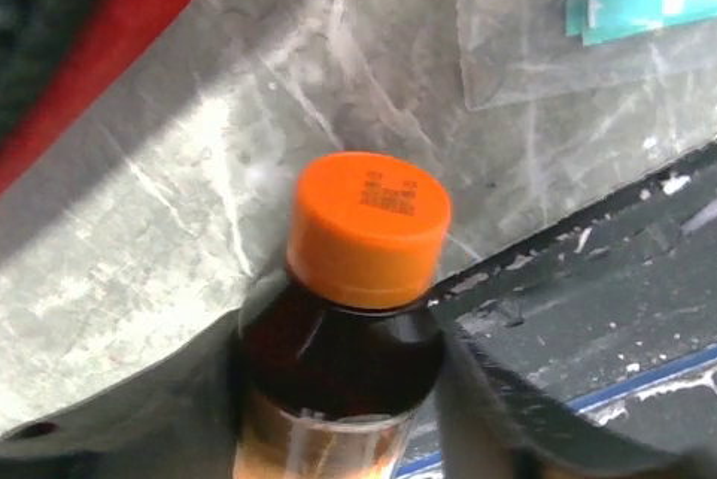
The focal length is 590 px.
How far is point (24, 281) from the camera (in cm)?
15.0
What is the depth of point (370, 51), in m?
0.111
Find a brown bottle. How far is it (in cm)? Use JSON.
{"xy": [337, 333], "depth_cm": 11.1}
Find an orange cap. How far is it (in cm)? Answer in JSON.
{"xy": [371, 214], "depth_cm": 10.3}
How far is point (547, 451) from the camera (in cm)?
6.6
